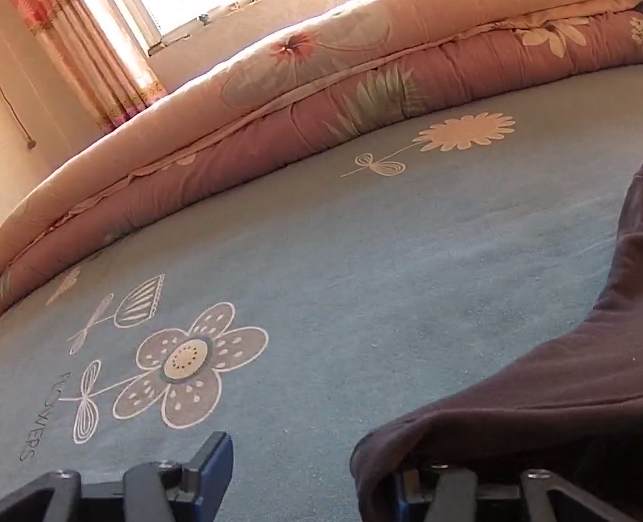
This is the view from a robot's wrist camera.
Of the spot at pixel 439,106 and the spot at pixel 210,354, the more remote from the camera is the spot at pixel 439,106.
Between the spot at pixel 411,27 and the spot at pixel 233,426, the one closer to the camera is the spot at pixel 233,426.
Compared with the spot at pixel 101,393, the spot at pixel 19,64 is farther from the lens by 137.1 cm.
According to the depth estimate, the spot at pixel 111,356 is 50.7 cm from the camera.
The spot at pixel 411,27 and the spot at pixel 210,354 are 61.8 cm apart.
